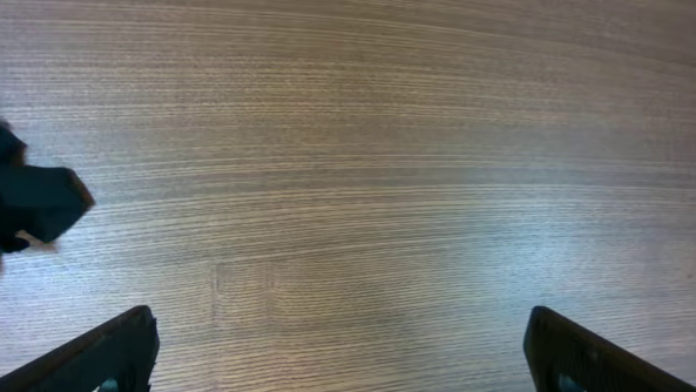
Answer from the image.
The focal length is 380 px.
Q: Would you say the black garment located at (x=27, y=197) is less than 10 cm from the gripper's fingertips? Write 1 for yes and 0 for no.
A: 0
